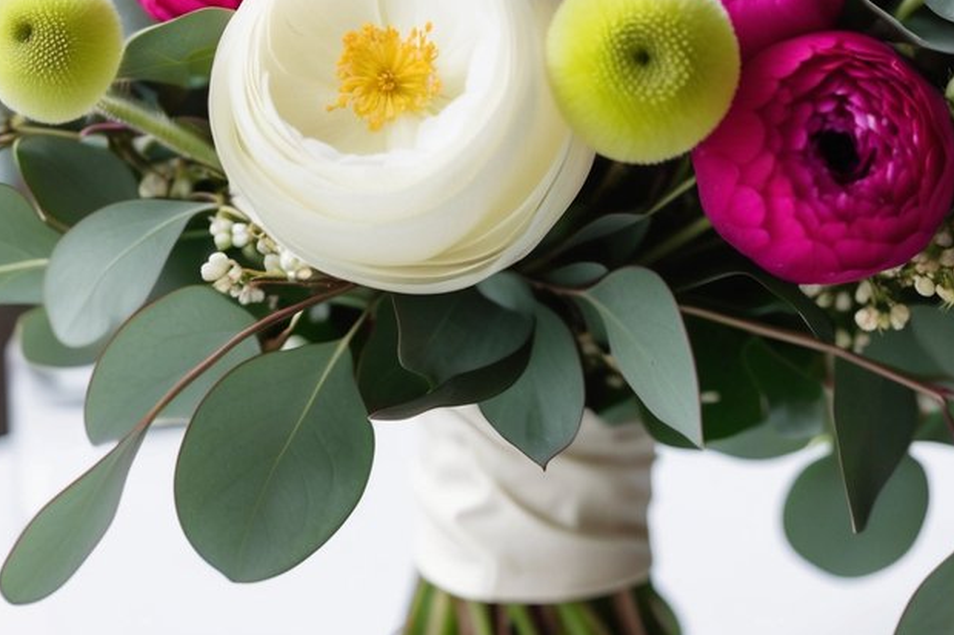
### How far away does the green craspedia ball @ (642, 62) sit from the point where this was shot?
462 mm

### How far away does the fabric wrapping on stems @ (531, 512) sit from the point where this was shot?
579 mm

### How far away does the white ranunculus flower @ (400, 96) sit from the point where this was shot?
493 mm

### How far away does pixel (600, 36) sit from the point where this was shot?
463 mm

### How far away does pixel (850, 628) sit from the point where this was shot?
681 mm

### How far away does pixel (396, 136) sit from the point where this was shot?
493 mm

